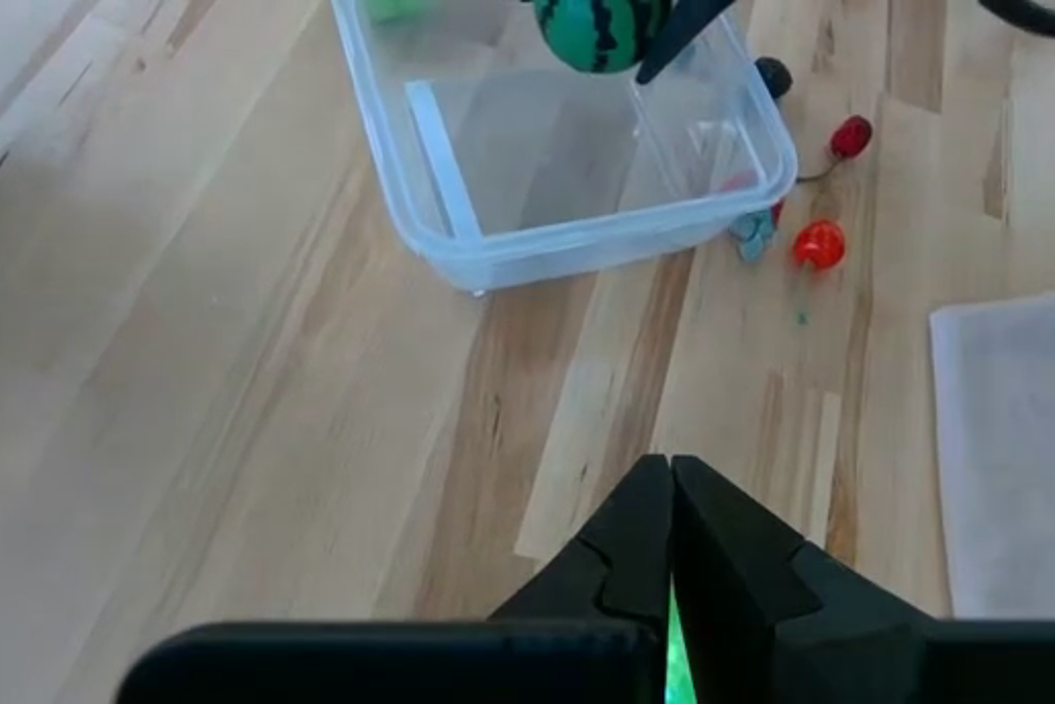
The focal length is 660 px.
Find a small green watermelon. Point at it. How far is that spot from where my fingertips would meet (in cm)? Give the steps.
Where the fingertips would meet: at (682, 489), depth ~ 11.0 cm
Small green watermelon: at (600, 31), depth ~ 24.6 cm
Forward = object depth - fingertip depth = 24.6 - 11.0 = 13.6 cm
Right of the fingertips ~ -1.8 cm
Down from the fingertips ~ -14.7 cm
Total distance = sqrt(forward**2 + right**2 + down**2) = sqrt(13.6**2 + (-1.8)**2 + (-14.7)**2) = 20.1 cm
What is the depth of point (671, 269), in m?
0.324
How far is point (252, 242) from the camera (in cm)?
28.1
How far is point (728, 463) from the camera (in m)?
0.295
